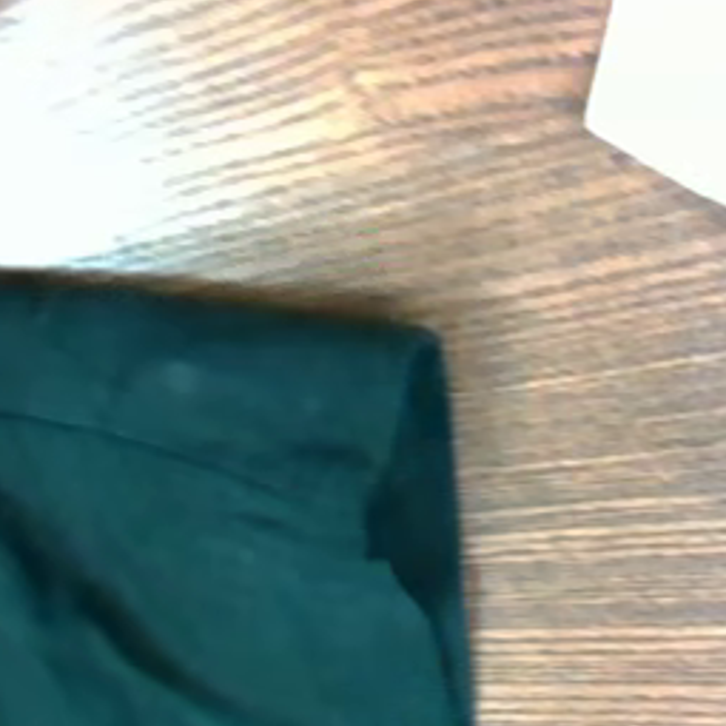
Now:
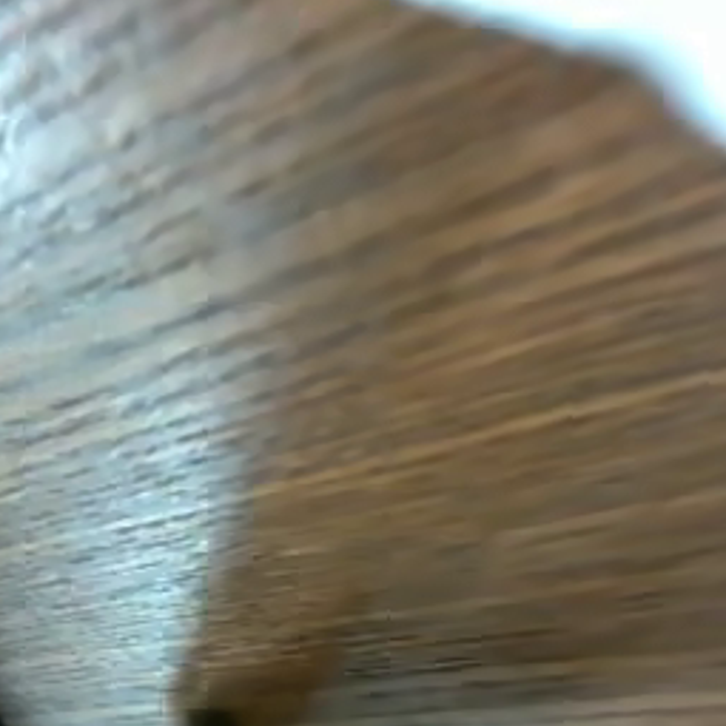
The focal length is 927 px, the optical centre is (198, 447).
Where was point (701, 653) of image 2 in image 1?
[712, 496]
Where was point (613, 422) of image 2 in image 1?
[698, 369]
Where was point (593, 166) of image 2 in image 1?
[714, 260]
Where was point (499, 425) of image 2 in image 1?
[650, 364]
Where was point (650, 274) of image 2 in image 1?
[725, 306]
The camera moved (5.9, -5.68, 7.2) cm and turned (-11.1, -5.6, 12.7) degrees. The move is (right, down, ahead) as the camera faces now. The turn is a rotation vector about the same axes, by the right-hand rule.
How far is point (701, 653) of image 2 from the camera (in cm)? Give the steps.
Match in image 1: (712, 496)
Lens distortion: small
Corrected for the turn = (712, 496) rotated by (11.1, 5.6, -12.7) degrees = (827, 179)
Parallax in y = 179 − 653 = -474 px
Pixels from centre = 179 − 447 = -268 px
Depth = (focal length × move down − pixels from centre × move ahead) / parallax = (927 × (-5.68) − (-268) × 7.2) / (-474) = (-5265.36 − (-1929.6)) / (-474) = -3335.76 / (-474) = 7.0 cm
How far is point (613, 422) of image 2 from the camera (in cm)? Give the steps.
Match in image 1: (698, 369)
Lens distortion: small
Corrected for the turn = (698, 369) rotated by (11.1, 5.6, -12.7) degrees = (796, 40)
Parallax in y = 40 − 422 = -382 px
Pixels from centre = 40 − 447 = -407 px
Depth = (focal length × move down − pixels from centre × move ahead) / parallax = (927 × (-5.68) − (-407) × 7.2) / (-382) = (-5265.36 − (-2930.4)) / (-382) = -2334.96 / (-382) = 6.1 cm
